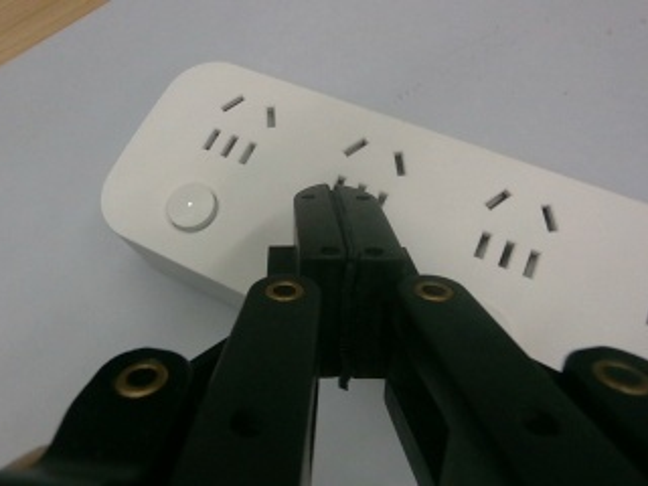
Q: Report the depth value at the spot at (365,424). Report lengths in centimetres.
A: It's roughly 13.5 centimetres from the lens.
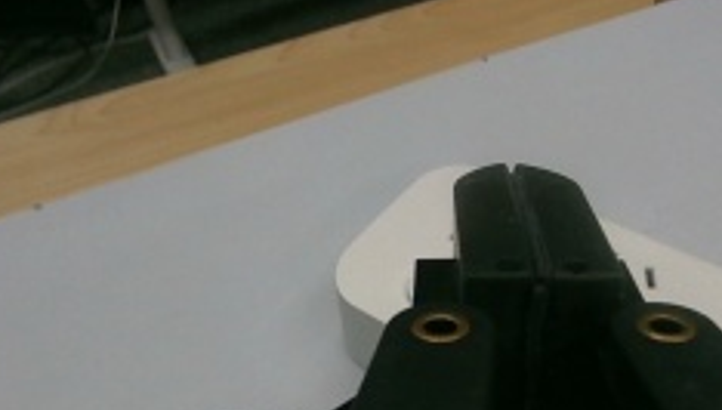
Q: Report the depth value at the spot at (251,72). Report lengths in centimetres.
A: It's roughly 38.2 centimetres from the lens.
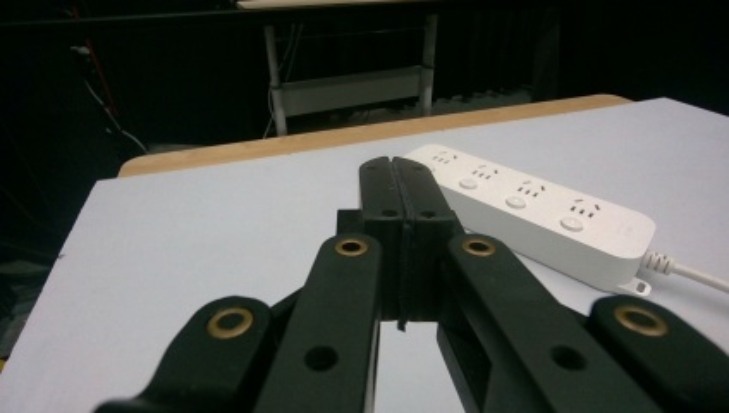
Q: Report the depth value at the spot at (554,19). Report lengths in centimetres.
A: It's roughly 143.8 centimetres from the lens.
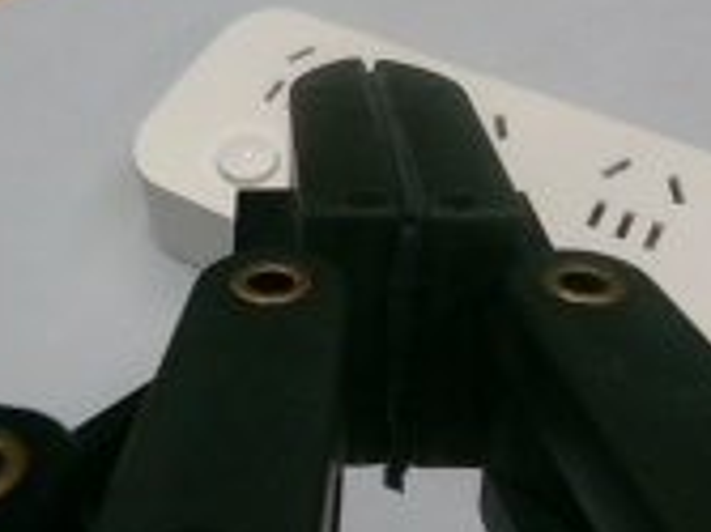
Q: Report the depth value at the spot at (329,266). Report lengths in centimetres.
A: It's roughly 7.9 centimetres from the lens.
